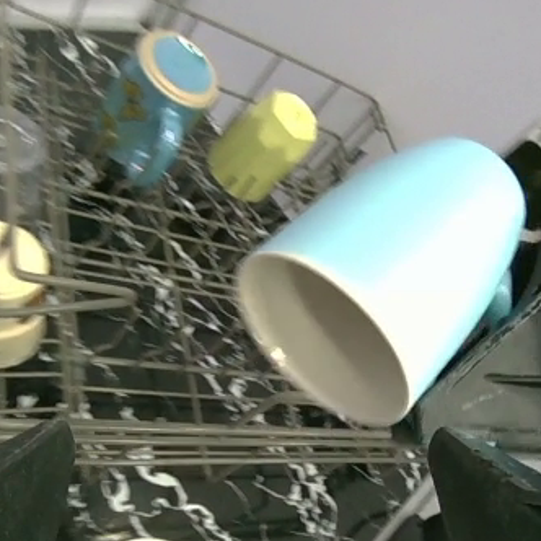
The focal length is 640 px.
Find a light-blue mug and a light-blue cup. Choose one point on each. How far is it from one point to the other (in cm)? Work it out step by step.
Light-blue mug: at (165, 87), depth ~ 57.2 cm
Light-blue cup: at (360, 299), depth ~ 20.2 cm
Offset across the image ~ 25.7 cm
Depth offset = 57.2 - 20.2 = 37.0 cm
Total distance = sqrt(offset across the image**2 + depth offset**2) = sqrt(25.7**2 + 37.0**2) = 45.0 cm
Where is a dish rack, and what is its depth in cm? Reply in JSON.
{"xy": [150, 364], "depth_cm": 59.7}
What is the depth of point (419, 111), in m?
0.741
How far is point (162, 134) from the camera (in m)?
0.588
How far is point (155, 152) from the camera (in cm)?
59.7
